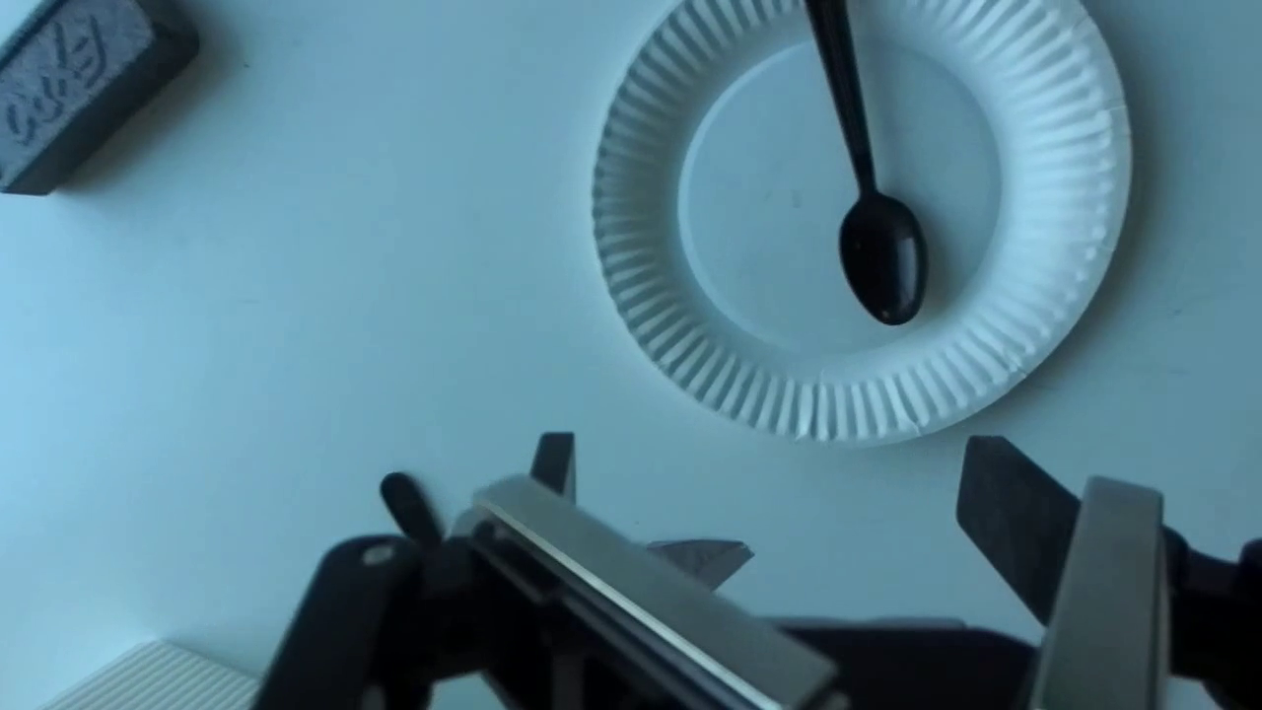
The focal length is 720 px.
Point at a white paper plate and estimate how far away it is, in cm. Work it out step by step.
Location: (992, 87)
Edges: (595, 222), (1121, 222)
Size in the image = 1121 - 595 = 526 px
True size ~ 22.1 cm
Distance from the camera = focal length * true size / size in the image = 720 * 22.1 / 526 = 30.3 cm
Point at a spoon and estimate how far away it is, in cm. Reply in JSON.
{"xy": [878, 240], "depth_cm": 31.5}
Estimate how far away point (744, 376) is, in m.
0.342
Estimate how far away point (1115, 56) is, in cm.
29.6
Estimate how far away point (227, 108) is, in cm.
37.2
